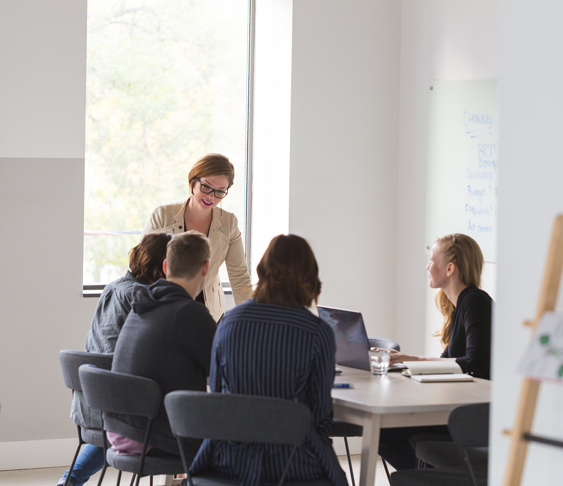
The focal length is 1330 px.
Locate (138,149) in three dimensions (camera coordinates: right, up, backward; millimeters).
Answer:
(-944, 618, -8766)

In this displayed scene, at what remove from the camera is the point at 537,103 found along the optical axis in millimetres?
3383

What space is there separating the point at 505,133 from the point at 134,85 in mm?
5470

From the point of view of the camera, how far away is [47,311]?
7.81 m

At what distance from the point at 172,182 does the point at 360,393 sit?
4.65 meters

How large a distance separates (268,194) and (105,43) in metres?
1.49

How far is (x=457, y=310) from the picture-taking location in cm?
577

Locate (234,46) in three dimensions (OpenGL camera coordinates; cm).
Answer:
(-33, 135, -916)

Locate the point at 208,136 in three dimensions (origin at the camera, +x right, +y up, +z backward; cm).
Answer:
(-50, 73, -908)

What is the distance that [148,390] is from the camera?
4.41 metres

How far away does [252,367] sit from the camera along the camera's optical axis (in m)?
4.10

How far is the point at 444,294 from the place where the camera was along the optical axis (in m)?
6.13

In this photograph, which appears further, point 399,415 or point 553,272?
point 399,415

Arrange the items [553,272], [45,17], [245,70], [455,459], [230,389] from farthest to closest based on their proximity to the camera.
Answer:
1. [245,70]
2. [45,17]
3. [455,459]
4. [230,389]
5. [553,272]

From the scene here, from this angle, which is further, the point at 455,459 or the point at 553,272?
the point at 455,459

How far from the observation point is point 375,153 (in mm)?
8906

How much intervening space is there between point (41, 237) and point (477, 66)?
2.70m

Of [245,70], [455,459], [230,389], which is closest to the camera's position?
[230,389]

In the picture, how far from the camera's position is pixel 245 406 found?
12.5 ft

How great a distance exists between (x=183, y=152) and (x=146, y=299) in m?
4.37

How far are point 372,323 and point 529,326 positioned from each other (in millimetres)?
5831

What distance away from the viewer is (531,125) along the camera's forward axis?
11.2 ft

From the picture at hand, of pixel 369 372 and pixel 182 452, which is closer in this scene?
pixel 182 452
